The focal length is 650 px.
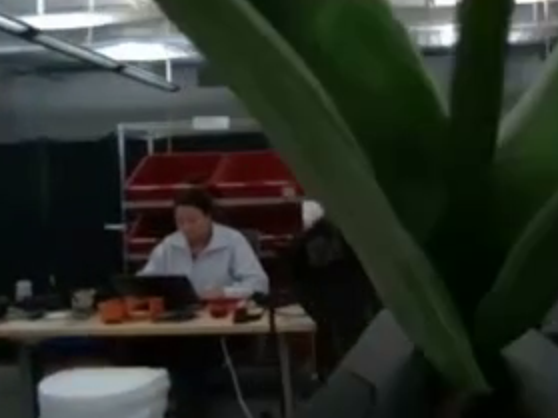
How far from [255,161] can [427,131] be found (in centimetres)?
361.9

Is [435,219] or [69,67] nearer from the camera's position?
[435,219]

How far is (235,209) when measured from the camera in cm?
363.1

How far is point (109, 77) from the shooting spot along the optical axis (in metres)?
4.782

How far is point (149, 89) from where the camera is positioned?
473.6 cm

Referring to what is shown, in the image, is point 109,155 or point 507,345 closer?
point 507,345

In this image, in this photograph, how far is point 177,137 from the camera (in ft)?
13.264

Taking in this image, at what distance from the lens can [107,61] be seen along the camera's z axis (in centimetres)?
468.9

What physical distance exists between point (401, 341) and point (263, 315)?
2.637 meters

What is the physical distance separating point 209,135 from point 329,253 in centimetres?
344.2

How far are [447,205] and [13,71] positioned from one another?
5.196m

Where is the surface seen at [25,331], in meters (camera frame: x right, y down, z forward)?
(-0.981, 0.482, 2.764)

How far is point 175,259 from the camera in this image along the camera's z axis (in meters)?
3.128

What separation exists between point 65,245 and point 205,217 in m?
1.201

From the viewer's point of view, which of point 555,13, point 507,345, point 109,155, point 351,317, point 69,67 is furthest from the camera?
point 69,67

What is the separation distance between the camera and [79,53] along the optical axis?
15.185 ft

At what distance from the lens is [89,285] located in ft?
10.379

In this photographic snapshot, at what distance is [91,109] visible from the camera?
15.494ft

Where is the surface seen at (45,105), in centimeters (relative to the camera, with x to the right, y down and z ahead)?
(-156.0, -71.0, 475.8)

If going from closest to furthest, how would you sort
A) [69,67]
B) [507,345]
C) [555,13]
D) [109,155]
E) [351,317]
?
[507,345] → [351,317] → [555,13] → [109,155] → [69,67]

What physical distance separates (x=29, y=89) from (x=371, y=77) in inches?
199.96

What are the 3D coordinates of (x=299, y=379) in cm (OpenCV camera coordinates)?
(9.7, 75.4, 290.3)

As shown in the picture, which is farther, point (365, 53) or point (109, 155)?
point (109, 155)
